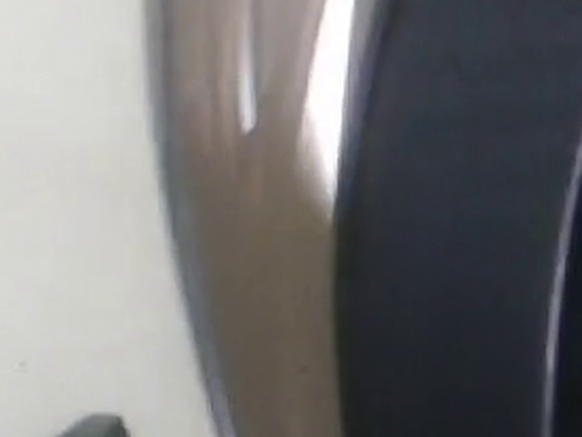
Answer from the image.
what is distance of the spot at (186, 338) to the camera
1) 21.3 cm
2) 12.1 cm
3) 37.6 cm
4) 6.9 cm
Answer: 1) 21.3 cm
Estimate the camera's range to the spot at (95, 387).
1) 58.4 cm
2) 97.6 cm
3) 35.0 cm
4) 21.0 cm
Answer: 4) 21.0 cm
Looking at this photo, what's the depth of the spot at (85, 106)?
1) 21.2 cm
2) 13.0 cm
Answer: 1) 21.2 cm
Give the depth of the spot at (53, 302) relative to the camera.
1) 32.9 cm
2) 8.4 cm
3) 20.9 cm
4) 13.3 cm
Answer: 3) 20.9 cm
How much distance separates the camera from the spot at (167, 226)?
1) 81.5 cm
2) 41.8 cm
3) 11.0 cm
4) 21.4 cm
Answer: 4) 21.4 cm
Tell me the distance from the viewpoint to the spot at (136, 150).
1) 21.4 cm
2) 13.5 cm
3) 33.7 cm
4) 53.2 cm
Answer: 1) 21.4 cm
How far off is the spot at (136, 150) from the spot at (95, 387)?
1) 4.8 cm
2) 3.0 cm
3) 1.9 cm
4) 7.6 cm
Answer: 1) 4.8 cm
